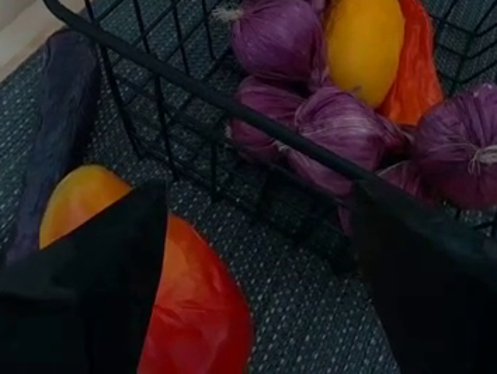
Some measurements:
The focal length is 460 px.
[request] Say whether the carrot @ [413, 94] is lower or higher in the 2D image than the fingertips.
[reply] In the 2D image, the carrot @ [413, 94] appears higher than the fingertips.
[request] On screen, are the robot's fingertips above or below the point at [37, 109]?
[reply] The robot's fingertips appear below the point at [37, 109] in the image.
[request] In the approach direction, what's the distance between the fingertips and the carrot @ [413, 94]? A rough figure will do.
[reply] 166 mm.
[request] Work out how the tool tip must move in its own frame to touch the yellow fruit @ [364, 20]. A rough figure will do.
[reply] You'd move 74 mm to the right, 22 mm up and 178 mm forward.
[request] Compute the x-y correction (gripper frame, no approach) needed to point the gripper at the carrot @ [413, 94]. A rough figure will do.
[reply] Aligning the claw with the carrot @ [413, 94] in the gripper frame takes 104 mm to the right and 20 mm down.
